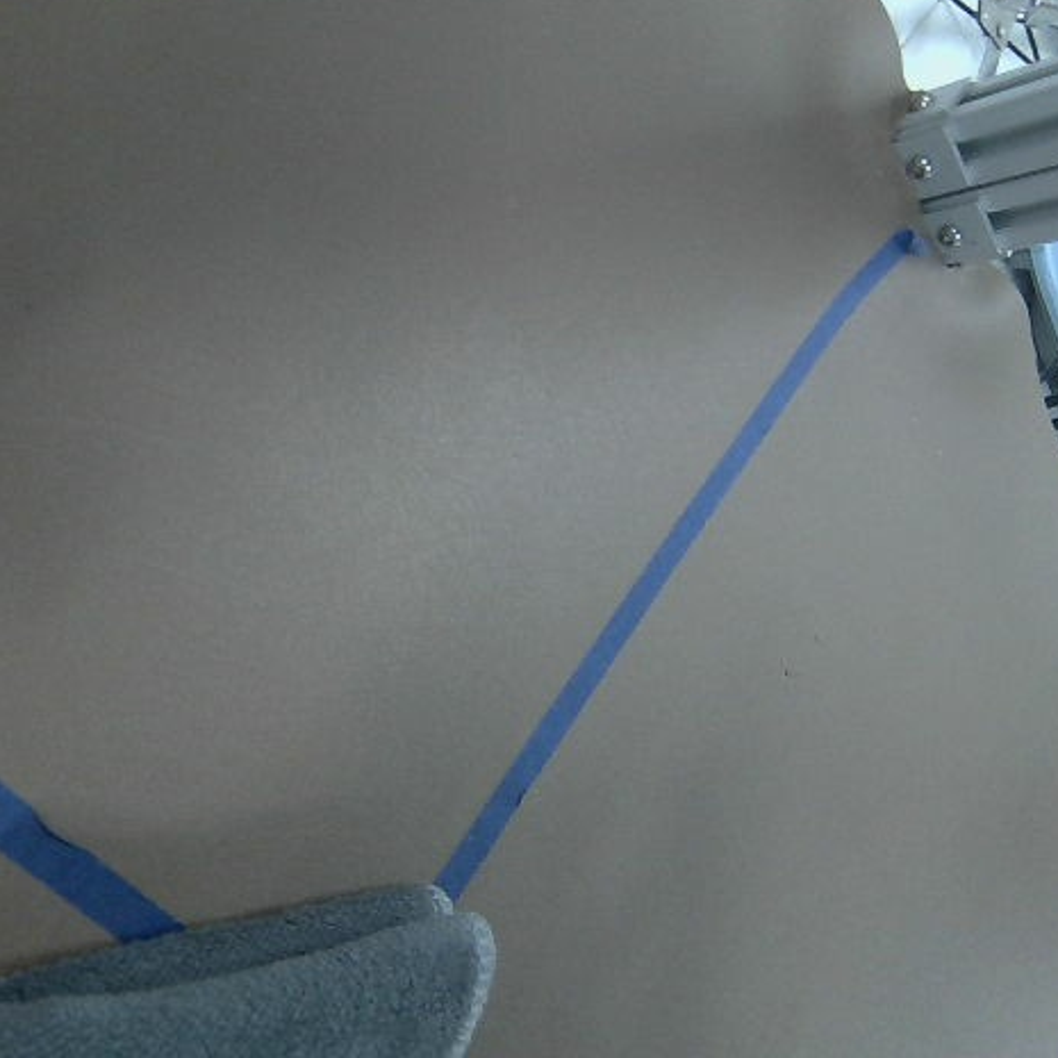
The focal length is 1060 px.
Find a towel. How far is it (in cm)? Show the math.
Location: (376, 972)
Opposite edges: (26, 972), (492, 972)
Size in the image = 492 - 26 = 466 px
Actual size: about 11.6 cm
Depth = focal length * actual size / size in the image = 1060 * 11.6 / 466 = 26.4 cm
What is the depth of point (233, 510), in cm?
25.0
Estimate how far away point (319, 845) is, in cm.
26.3
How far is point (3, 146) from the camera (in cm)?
21.9
